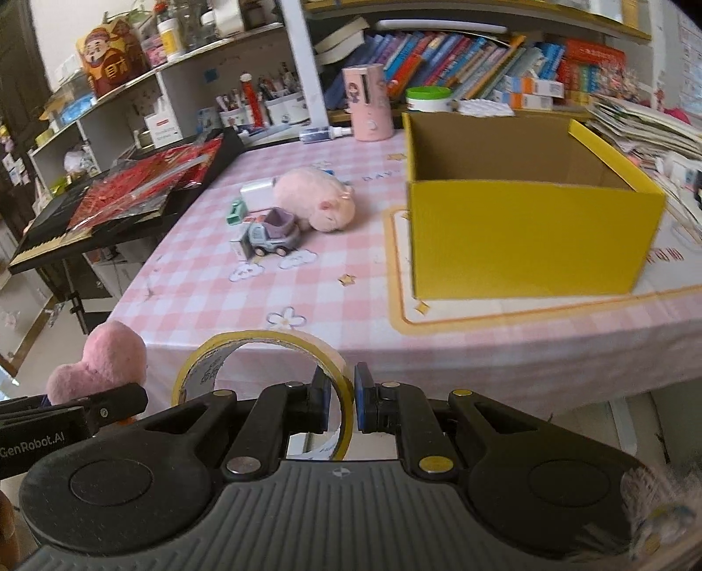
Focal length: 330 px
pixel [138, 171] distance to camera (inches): 26.8
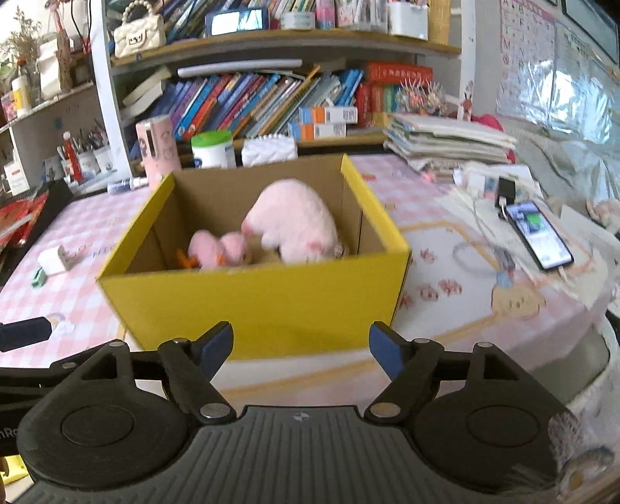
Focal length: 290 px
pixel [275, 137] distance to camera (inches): 28.0
